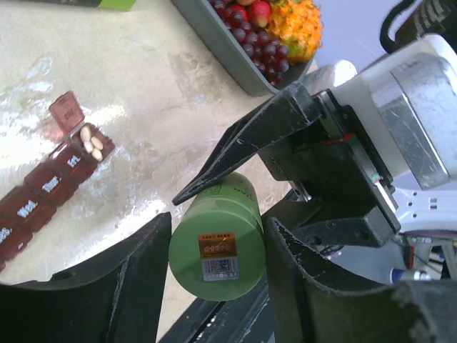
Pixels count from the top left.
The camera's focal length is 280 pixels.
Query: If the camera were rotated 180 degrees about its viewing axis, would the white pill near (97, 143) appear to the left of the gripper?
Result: No
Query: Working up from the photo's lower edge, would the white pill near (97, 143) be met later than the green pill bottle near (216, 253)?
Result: Yes
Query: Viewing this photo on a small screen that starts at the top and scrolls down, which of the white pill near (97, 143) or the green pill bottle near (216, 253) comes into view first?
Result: The white pill
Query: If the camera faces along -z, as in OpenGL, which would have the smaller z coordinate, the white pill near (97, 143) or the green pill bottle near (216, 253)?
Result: The white pill
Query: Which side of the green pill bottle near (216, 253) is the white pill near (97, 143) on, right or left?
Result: Left
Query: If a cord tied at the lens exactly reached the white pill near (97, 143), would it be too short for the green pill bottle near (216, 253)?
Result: No
